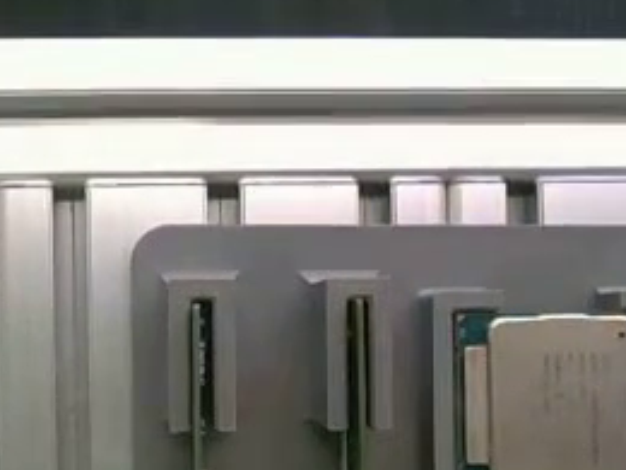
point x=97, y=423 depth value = 23.4 cm
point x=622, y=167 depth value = 26.7 cm
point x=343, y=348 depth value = 22.0 cm
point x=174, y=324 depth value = 21.3 cm
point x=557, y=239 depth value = 25.5 cm
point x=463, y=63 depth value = 26.2 cm
